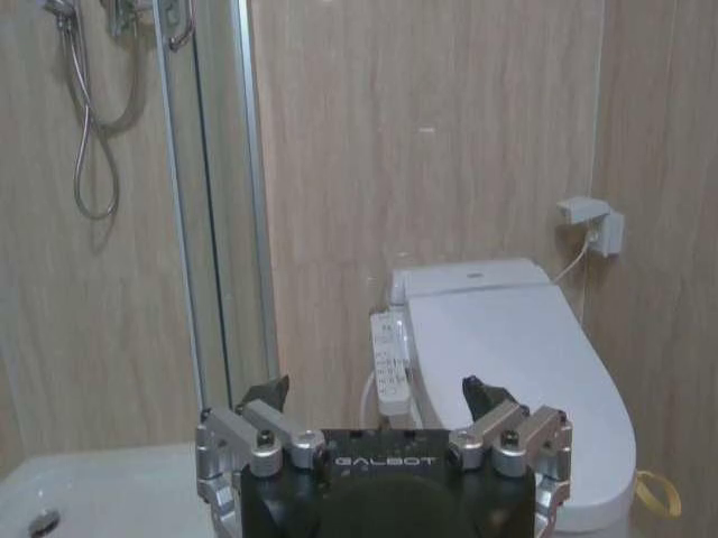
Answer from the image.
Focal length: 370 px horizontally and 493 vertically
- Please tell me the depth of the point at <35, 501> as seen from the camera. Report lengths in centimetres. Return JSON.
- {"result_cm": 107.6}
- Find the distance between the point at <112, 436> and the camera. Report lengths in centimetres. Return JSON.
- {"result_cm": 120.6}
- Camera-wise, the point at <470, 221> or the point at <678, 458>, which is closer? Return JSON.
- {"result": "point at <678, 458>"}
- camera to the point at <687, 438> distance pls
Report lengths in centimetres. Return JSON.
- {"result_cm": 87.8}
- How far is the point at <322, 378> from me, looking through this camera? Report lengths in centimetres. Return JSON.
- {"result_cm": 120.8}
- What distance separates the point at <608, 195> from the camera? Report lengths in centimetres. Return JSON.
- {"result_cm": 114.0}
- Compute the norm of the vector from the point at <35, 501> to the point at <687, 438>. Report lengths in centimetres. Return JSON.
- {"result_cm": 179.6}
